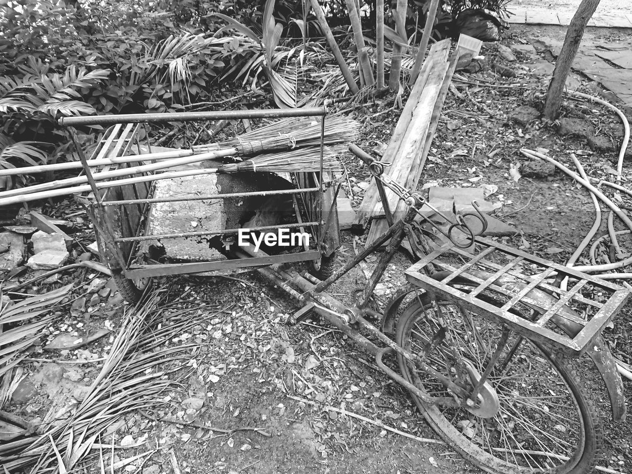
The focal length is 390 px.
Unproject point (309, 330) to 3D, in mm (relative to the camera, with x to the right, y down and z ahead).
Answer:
(-49, 686, 2875)

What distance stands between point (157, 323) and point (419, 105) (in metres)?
3.52

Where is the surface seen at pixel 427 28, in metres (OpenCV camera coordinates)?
(1.31, -2.44, 4.61)

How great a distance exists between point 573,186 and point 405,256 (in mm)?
1918

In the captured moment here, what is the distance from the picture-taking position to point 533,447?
2.17 meters

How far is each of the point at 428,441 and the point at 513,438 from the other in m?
0.46

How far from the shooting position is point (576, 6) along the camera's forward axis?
26.0ft

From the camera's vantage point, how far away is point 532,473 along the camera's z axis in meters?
1.99

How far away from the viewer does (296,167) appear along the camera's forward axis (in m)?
2.42

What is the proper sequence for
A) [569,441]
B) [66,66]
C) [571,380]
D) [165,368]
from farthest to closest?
[66,66] > [165,368] > [569,441] > [571,380]

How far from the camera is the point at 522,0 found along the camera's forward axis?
27.5 ft

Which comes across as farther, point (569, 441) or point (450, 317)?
point (450, 317)

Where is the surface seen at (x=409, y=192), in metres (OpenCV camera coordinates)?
(0.48, -0.23, 2.03)

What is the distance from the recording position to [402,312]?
89.9 inches

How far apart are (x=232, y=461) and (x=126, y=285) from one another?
140 centimetres

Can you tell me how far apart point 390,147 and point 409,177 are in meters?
0.53

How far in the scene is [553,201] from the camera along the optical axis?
3.78 metres

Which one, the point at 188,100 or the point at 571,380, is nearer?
the point at 571,380

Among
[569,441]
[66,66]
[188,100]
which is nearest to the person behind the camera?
[569,441]

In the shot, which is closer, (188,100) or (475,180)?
(475,180)

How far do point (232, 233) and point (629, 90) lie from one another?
5.25 m

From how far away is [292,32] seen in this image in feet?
21.2

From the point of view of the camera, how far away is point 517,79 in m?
5.35
